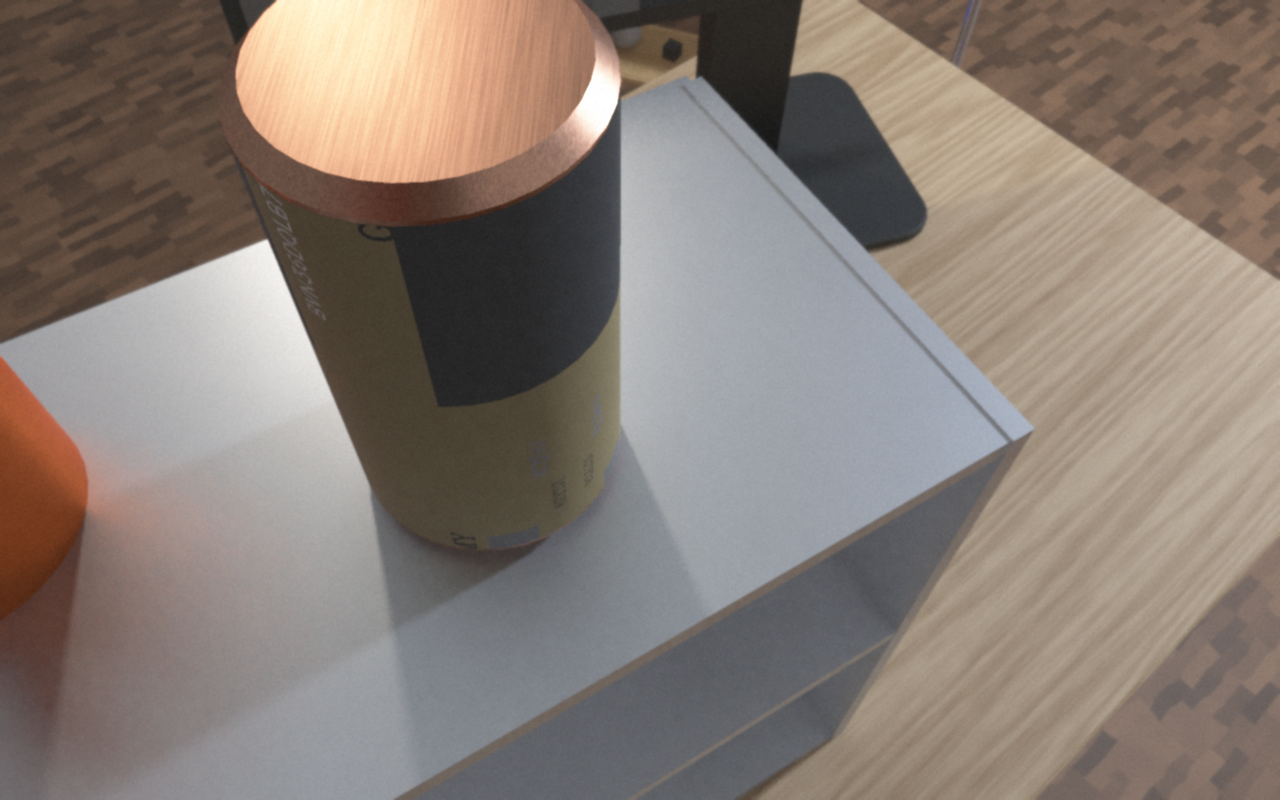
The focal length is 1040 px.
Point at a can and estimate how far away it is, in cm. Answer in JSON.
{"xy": [448, 244], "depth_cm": 15.9}
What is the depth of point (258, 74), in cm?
16.6
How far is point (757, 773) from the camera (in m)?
0.494
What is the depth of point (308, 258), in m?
0.168
